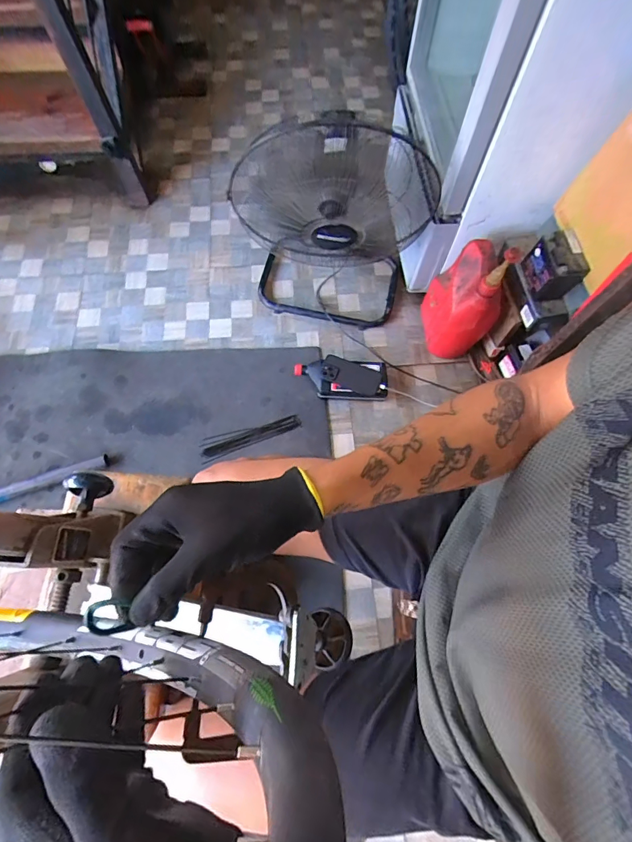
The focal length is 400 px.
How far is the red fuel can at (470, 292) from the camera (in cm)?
104.0
